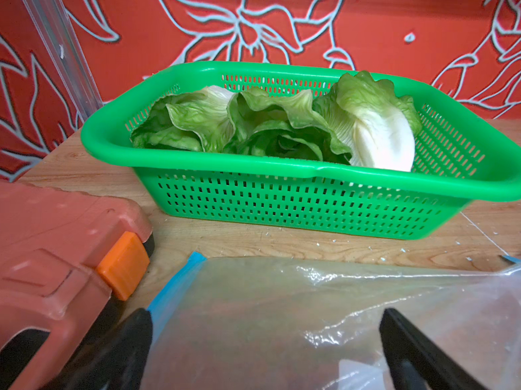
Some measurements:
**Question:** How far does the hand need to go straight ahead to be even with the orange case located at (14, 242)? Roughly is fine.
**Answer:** About 2 in.

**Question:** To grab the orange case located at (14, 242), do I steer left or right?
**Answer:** The answer is left.

